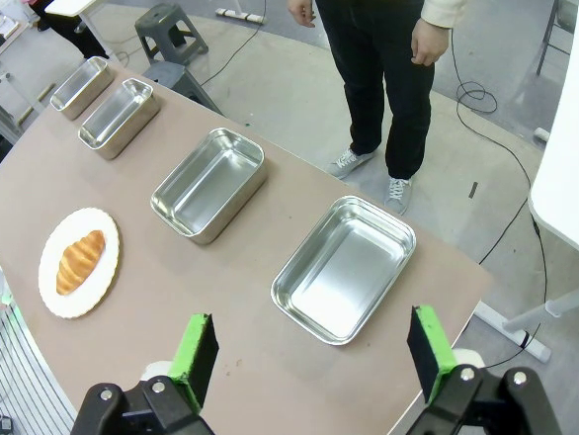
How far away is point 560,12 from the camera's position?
3.898 ft

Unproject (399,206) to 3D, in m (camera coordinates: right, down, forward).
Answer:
(0.464, -0.048, 1.455)

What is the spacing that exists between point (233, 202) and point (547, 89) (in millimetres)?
2032

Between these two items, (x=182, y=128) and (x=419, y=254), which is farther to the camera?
(x=182, y=128)

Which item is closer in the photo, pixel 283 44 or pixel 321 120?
pixel 321 120

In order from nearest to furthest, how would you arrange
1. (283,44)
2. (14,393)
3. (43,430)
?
(43,430) < (14,393) < (283,44)

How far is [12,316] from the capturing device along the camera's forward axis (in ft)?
2.494

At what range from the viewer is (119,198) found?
65.3 centimetres

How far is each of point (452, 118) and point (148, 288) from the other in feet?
5.358

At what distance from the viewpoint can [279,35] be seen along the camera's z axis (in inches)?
86.83

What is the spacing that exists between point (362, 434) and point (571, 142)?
2.010 feet

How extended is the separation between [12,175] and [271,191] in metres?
0.796

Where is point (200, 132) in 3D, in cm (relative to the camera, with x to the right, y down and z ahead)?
(-17.6, -16.6, 67.5)

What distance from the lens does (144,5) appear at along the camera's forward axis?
289.4 centimetres

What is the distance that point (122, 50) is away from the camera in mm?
2537

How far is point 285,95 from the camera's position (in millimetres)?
1943

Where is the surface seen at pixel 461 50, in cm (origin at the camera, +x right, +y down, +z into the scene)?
(104.5, -101.7, 183.2)

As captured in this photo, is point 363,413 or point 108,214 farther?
point 108,214

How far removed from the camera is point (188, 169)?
591 mm

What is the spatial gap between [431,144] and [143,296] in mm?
1473

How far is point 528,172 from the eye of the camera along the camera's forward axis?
1417mm

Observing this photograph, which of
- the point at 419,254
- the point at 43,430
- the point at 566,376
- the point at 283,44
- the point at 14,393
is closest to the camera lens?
the point at 419,254

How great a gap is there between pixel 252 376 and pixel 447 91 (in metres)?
1.791
